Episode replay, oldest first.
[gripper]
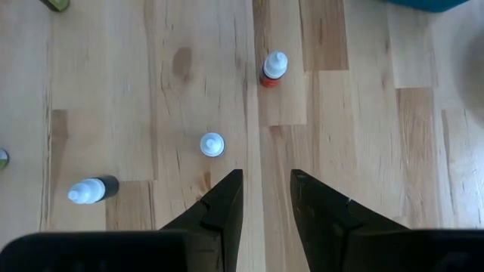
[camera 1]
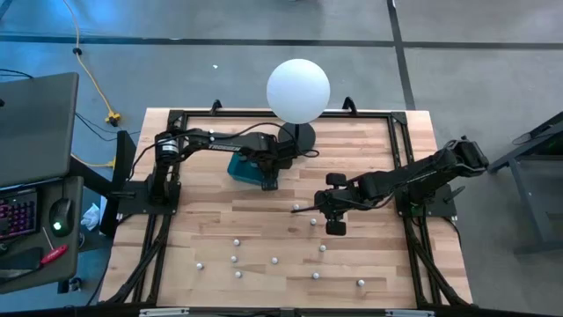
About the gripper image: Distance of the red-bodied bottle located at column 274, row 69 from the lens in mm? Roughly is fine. 185 millimetres.
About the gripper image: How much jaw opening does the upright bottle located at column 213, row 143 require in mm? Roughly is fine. 18 millimetres.
